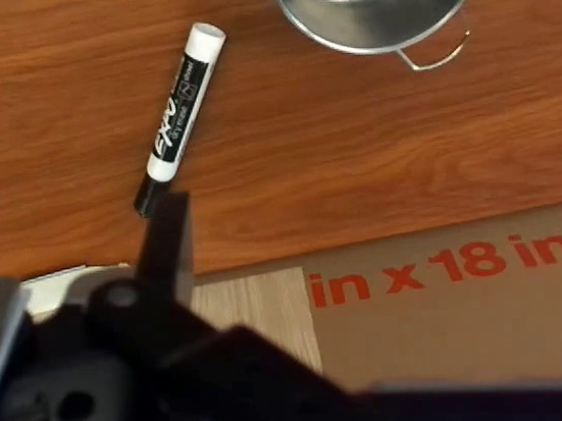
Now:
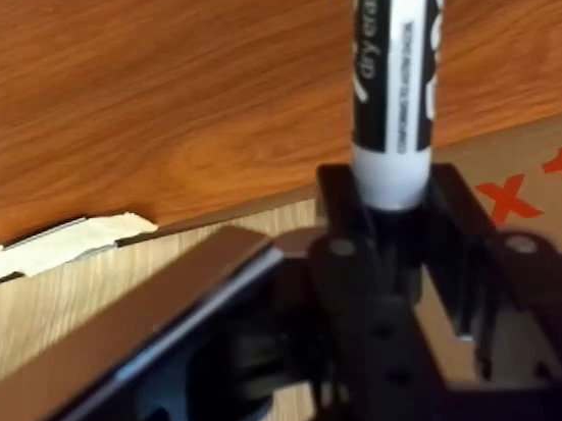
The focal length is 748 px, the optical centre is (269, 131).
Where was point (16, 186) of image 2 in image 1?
[38, 229]
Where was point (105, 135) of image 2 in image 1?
[119, 194]
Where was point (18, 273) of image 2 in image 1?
hidden
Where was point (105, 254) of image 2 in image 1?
hidden
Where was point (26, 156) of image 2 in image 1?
[55, 204]
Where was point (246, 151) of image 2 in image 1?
[218, 224]
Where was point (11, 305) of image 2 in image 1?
hidden
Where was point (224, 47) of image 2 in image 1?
[221, 137]
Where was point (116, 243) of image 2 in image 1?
hidden
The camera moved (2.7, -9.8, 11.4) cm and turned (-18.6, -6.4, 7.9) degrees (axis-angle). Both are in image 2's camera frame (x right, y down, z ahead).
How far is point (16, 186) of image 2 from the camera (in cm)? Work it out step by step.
In image 1: (38, 229)
Lens distortion: small
Without the rotation = (38, 229) rotated by (18.6, 6.4, -7.9) degrees = (125, 10)
Parallax in y = 10 - 186 = -176 px
Pixels from centre = 10 - 131 = -121 px
Depth = (focal length * move down - pixels from centre * move ahead) / parallax = (748 * (-9.8) - (-121) * 11.4) / (-176) = (-7330.4 - (-1379.4)) / (-176) = -5951 / (-176) = 33.8 cm
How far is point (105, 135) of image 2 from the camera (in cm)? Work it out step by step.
In image 1: (119, 194)
Lens distortion: small
Without the rotation = (119, 194) rotated by (18.6, 6.4, -7.9) degrees = (196, -36)
Parallax in y = -36 - 135 = -171 px
Pixels from centre = -36 - 131 = -167 px
Depth = (focal length * move down - pixels from centre * move ahead) / parallax = (748 * (-9.8) - (-167) * 11.4) / (-171) = (-7330.4 - (-1903.8)) / (-171) = -5426.6 / (-171) = 31.7 cm
